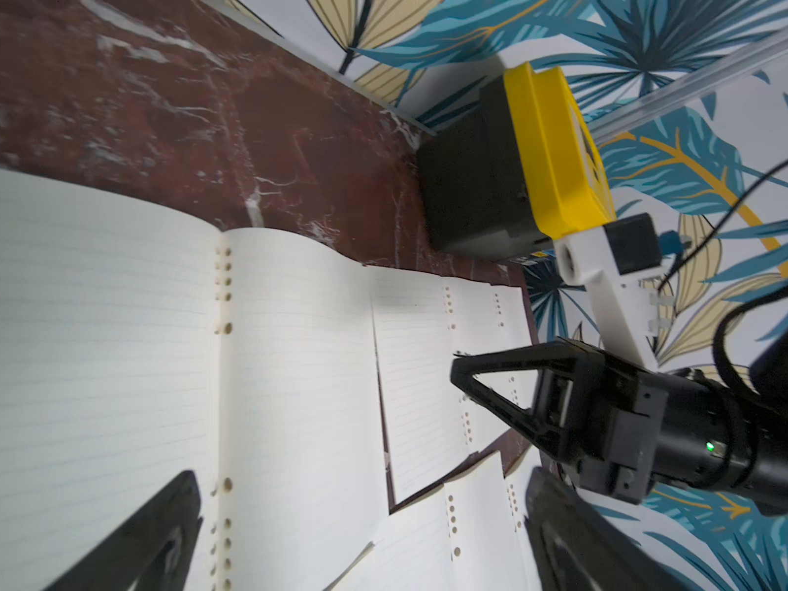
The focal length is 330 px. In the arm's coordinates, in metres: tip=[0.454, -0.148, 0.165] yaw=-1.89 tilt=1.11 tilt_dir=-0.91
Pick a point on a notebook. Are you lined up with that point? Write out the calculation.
Notebook: pixel (118, 345)
Going straight down, the gripper lands at: (174, 459)
Gap right in the picture ~ -0.038 m
Gap up in the picture ~ 0.053 m
Picture right, in the arm's axes = (cos(yaw), sin(yaw)) = (cos(-1.89), sin(-1.89)) = (-0.314, -0.949)
Picture up, in the arm's axes = (-sin(yaw), cos(yaw)) = (0.949, -0.314)
Move = gap right * picture right + gap up * picture up = -0.038 * (-0.314, -0.949) + 0.053 * (0.949, -0.314) = (0.062, 0.019) m
New position = tip + move = (0.454, -0.148) + (0.062, 0.019) = (0.516, -0.129) m
Length of the move = sqrt(0.062**2 + 0.019**2) = 0.065 m
Lined up (within 0.02 m)? 0.065 >= 0.02, so no
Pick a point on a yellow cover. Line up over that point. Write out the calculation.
Yellow cover: pixel (565, 177)
Going straight down, the gripper lands at: (174, 459)
Gap right in the picture ~ 0.254 m
Gap up in the picture ~ 0.231 m
Picture right, in the arm's axes = (cos(yaw), sin(yaw)) = (cos(-1.89), sin(-1.89)) = (-0.314, -0.949)
Picture up, in the arm's axes = (-sin(yaw), cos(yaw)) = (0.949, -0.314)
Move = gap right * picture right + gap up * picture up = 0.254 * (-0.314, -0.949) + 0.231 * (0.949, -0.314) = (0.139, -0.314) m
New position = tip + move = (0.454, -0.148) + (0.139, -0.314) = (0.593, -0.462) m
Length of the move = sqrt(0.139**2 + (-0.314)**2) = 0.343 m
Lined up already (within 0.02 m)? 0.343 >= 0.02, so no
